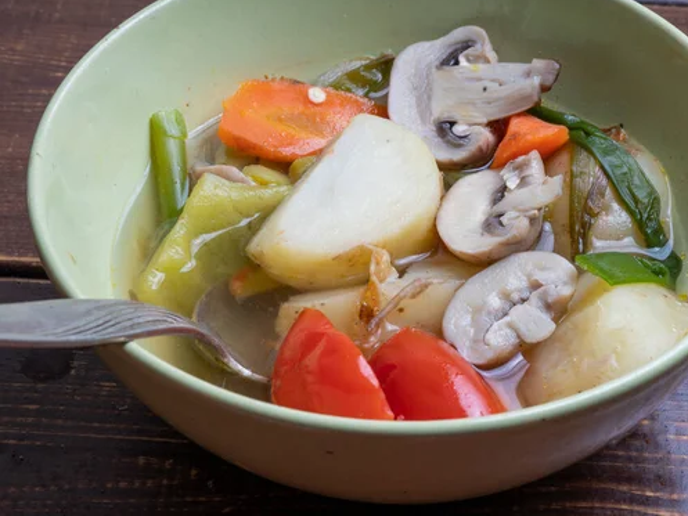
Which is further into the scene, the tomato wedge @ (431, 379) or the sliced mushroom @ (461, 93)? sliced mushroom
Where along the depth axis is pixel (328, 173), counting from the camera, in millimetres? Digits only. 303
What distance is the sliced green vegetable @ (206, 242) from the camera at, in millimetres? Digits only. 304
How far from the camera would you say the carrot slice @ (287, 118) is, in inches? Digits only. 13
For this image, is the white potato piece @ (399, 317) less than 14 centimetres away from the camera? No.
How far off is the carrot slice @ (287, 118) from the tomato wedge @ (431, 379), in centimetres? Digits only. 10
